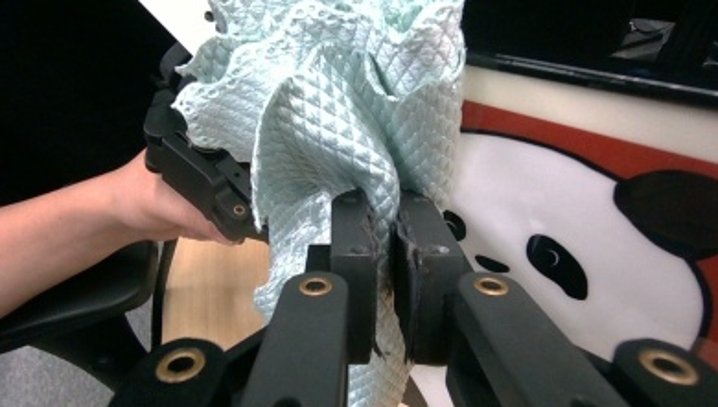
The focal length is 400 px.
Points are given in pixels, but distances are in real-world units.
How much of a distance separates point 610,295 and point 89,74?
1221 millimetres

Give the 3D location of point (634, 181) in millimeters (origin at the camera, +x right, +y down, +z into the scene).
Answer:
(51, -4, 76)

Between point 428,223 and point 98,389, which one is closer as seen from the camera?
point 428,223

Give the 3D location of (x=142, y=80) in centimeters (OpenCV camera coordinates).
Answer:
(-57.5, -32.8, 103.9)

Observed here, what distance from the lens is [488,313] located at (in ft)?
0.207

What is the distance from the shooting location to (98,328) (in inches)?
14.75

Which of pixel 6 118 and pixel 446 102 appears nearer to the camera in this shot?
pixel 446 102

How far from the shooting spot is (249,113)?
0.089 m

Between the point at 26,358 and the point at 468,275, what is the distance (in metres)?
1.459

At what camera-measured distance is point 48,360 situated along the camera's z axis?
108.0 cm

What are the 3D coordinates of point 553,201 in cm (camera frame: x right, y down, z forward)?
(4.2, 0.0, 8.7)

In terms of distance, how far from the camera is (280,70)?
8.4cm

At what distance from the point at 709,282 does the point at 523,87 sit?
5.1cm

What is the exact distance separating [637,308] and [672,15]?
1501 millimetres

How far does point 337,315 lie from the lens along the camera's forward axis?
0.200ft

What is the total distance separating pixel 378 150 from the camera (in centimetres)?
8.5

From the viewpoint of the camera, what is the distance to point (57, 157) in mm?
1156

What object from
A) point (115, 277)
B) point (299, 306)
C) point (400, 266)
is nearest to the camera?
point (299, 306)

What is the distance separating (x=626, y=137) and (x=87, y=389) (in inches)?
51.51

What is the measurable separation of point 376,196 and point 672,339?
0.071 meters

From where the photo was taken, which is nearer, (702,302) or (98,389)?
(702,302)

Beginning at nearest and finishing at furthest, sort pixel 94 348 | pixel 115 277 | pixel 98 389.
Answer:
pixel 115 277, pixel 94 348, pixel 98 389

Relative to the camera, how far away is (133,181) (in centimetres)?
22.8
